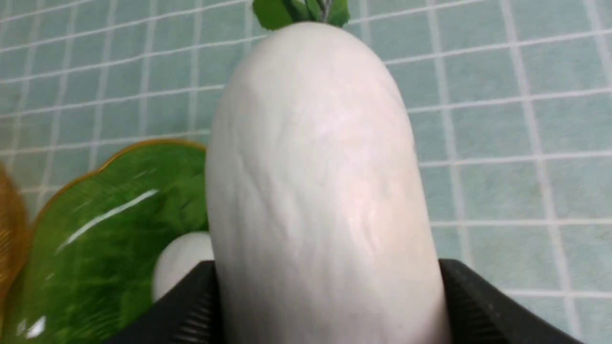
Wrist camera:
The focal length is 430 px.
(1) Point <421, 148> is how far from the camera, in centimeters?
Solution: 27.2 centimeters
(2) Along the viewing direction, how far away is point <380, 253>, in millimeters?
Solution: 81 millimeters
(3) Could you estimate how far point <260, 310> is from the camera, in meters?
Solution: 0.085 meters
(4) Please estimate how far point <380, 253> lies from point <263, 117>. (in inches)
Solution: 1.4 inches
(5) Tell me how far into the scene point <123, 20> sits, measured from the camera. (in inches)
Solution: 15.3 inches
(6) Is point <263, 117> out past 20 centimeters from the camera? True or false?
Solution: False
